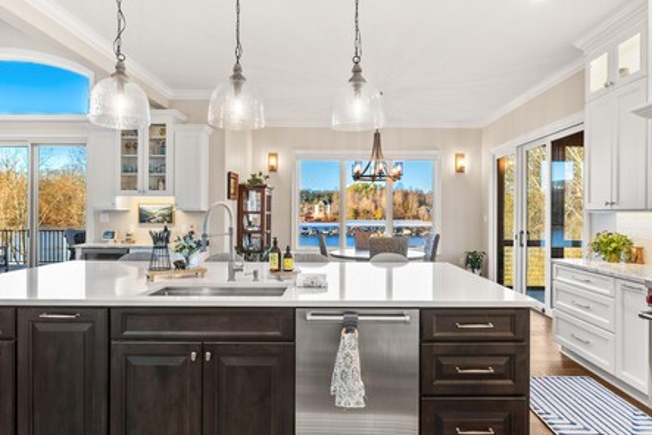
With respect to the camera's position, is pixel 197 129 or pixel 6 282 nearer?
pixel 6 282

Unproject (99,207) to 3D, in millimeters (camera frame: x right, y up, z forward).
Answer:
(-2864, 135, 6181)

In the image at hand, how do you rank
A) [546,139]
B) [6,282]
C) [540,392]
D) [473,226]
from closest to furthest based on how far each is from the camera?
1. [6,282]
2. [540,392]
3. [546,139]
4. [473,226]

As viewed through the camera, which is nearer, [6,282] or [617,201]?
[6,282]

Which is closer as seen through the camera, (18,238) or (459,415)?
(459,415)

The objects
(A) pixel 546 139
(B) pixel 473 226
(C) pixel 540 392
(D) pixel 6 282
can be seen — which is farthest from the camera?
(B) pixel 473 226

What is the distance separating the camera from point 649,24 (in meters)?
3.06

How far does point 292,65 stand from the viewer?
5238 millimetres

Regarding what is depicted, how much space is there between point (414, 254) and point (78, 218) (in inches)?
185

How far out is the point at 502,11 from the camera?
3742mm

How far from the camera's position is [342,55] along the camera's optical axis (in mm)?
4870

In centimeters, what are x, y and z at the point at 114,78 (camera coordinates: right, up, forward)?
(-126, 83, 290)

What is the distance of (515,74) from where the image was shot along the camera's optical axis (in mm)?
5391

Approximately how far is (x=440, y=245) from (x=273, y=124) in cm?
350

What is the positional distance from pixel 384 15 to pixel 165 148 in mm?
3432

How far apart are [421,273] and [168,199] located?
169 inches

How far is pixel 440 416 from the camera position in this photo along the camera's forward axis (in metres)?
2.22

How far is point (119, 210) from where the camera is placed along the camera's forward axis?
6274 millimetres

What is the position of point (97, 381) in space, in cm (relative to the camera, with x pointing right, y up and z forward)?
(-105, -75, 225)

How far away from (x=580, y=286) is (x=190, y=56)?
422cm

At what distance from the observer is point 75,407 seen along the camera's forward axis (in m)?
2.27

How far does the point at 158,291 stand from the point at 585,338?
10.3 ft

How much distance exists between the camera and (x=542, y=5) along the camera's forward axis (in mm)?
3613
